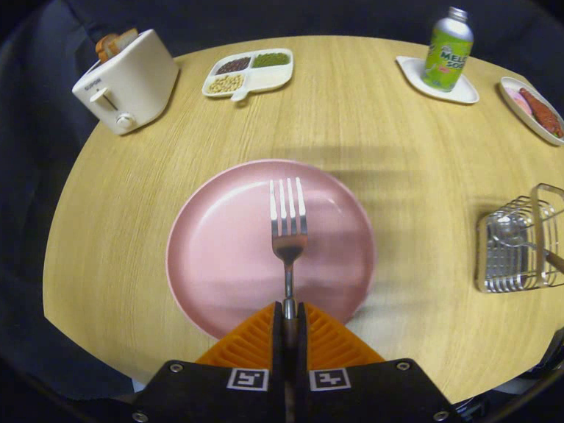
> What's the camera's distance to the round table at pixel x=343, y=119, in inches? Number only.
11.6
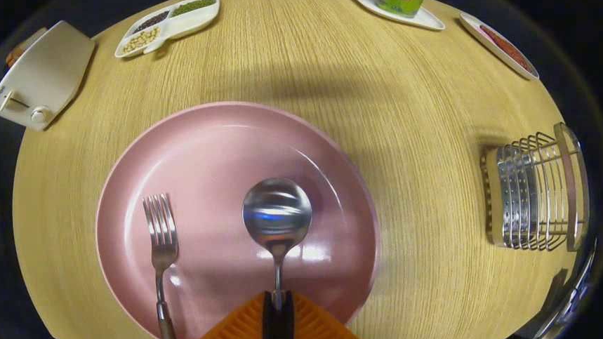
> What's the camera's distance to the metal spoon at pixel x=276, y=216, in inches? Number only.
4.9
